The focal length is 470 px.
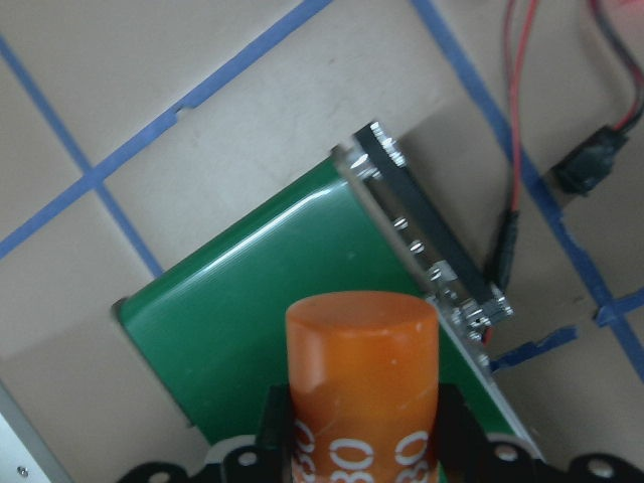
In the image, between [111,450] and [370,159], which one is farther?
[111,450]

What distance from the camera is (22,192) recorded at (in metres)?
0.34

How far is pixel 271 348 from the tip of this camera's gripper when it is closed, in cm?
8.8

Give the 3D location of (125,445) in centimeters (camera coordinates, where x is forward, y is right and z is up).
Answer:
(37.0, -15.8, -16.0)

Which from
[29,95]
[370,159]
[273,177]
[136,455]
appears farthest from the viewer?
[136,455]

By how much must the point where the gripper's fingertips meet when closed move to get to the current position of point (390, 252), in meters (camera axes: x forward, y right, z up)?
(0.055, 0.018, 0.053)

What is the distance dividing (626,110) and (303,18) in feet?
0.60

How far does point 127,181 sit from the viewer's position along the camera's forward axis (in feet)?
1.04

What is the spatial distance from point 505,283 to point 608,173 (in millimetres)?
79

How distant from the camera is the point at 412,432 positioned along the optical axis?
125mm

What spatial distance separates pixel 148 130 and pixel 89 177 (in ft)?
0.19

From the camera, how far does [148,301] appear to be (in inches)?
9.78

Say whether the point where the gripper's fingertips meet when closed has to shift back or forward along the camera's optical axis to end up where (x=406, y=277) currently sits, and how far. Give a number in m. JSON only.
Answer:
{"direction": "forward", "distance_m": 0.056}

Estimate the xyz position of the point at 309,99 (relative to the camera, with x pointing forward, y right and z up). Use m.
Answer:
(0.278, -0.009, 0.086)

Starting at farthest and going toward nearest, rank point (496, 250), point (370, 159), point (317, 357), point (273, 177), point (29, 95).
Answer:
point (29, 95)
point (273, 177)
point (496, 250)
point (370, 159)
point (317, 357)

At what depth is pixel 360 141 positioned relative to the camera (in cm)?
21.0

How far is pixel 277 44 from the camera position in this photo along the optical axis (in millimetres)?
275

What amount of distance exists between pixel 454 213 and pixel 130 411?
0.28 metres

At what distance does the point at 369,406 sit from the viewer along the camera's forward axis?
0.12 meters

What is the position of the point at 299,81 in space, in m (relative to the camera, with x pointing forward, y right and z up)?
(0.277, -0.015, 0.096)

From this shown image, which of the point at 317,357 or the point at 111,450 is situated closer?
the point at 317,357

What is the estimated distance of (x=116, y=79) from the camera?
0.990 ft

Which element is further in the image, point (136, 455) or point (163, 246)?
point (136, 455)

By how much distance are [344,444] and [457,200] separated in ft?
0.62

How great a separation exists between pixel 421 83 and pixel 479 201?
0.08 m

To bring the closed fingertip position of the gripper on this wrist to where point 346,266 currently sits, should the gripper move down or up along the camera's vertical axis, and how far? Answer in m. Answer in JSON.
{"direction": "up", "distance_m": 0.047}

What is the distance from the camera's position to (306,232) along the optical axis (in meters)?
0.22
